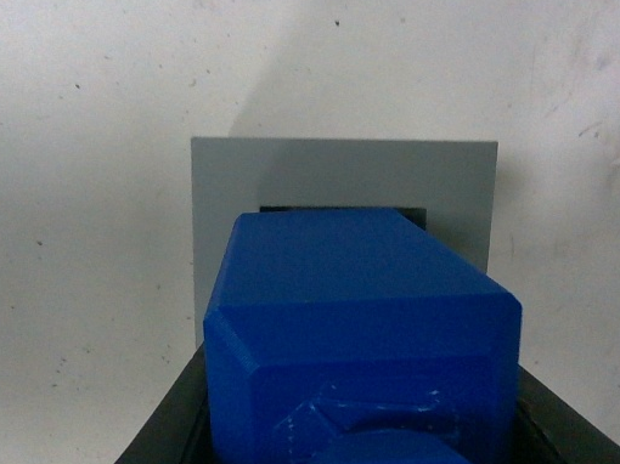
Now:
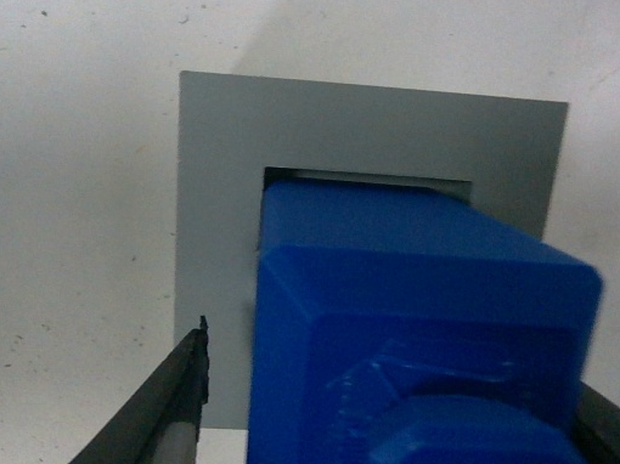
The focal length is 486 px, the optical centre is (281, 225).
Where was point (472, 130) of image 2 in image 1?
[421, 168]
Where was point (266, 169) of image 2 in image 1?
[261, 208]
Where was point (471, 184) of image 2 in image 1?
[425, 210]
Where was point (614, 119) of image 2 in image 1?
[570, 142]
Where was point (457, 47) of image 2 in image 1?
[426, 90]
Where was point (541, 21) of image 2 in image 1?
[497, 63]
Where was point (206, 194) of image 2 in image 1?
[215, 230]
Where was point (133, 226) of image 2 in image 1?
[157, 258]
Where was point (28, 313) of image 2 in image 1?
[71, 339]
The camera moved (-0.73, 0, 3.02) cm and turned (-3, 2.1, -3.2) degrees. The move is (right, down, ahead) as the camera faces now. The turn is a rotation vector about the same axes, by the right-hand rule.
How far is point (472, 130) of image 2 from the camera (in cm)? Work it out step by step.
Match in image 1: (421, 168)
Lens distortion: small
Without the rotation = (421, 168) rotated by (3, -2.1, 3.2) degrees = (406, 150)
Parallax in x = 406 − 472 = -66 px
Pixels from centre = 406 − 281 = 125 px
Depth = (focal length × move right − pixels from centre × move ahead) ÷ parallax = (486 × (-0.73) − 125 × 3.02) ÷ (-66) = (-354.78 − 377.5) ÷ (-66) = -732.28 ÷ (-66) = 11.1 cm
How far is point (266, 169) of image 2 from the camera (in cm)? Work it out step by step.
Match in image 1: (261, 208)
Lens distortion: small
Without the rotation = (261, 208) rotated by (3, -2.1, 3.2) degrees = (245, 181)
Parallax in x = 245 − 266 = -21 px
Pixels from centre = 245 − 281 = -36 px
Depth = (focal length × move right − pixels from centre × move ahead) ÷ parallax = (486 × (-0.73) − (-36) × 3.02) ÷ (-21) = (-354.78 − (-108.72)) ÷ (-21) = -246.06 ÷ (-21) = 11.7 cm
